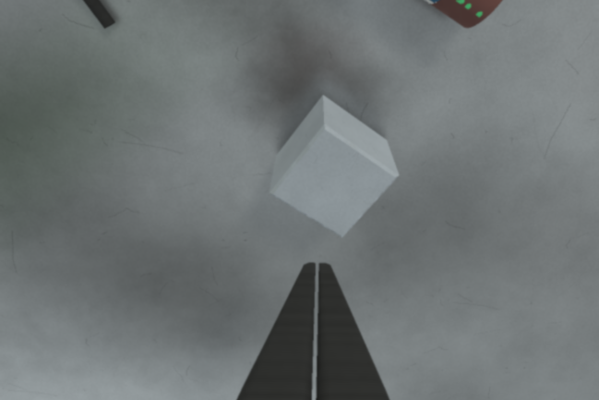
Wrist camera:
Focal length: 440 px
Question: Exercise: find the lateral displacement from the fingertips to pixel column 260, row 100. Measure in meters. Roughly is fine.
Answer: The left/right displacement of pixel column 260, row 100 relative to the tool tip is 0.02 m left.

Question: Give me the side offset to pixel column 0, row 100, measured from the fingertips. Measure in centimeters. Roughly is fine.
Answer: Measured left/right from the fingertips, pixel column 0, row 100 sits 12 cm left.

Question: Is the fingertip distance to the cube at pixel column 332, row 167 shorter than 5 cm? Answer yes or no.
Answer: yes

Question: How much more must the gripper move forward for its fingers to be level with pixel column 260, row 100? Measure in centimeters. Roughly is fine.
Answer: Measured along the approach axis, the fingertips are short of pixel column 260, row 100 by 7 cm.

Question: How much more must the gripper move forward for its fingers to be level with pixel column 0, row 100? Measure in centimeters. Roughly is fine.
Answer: In the gripper's forward direction, the gap from the tips to pixel column 0, row 100 measures 7 cm.

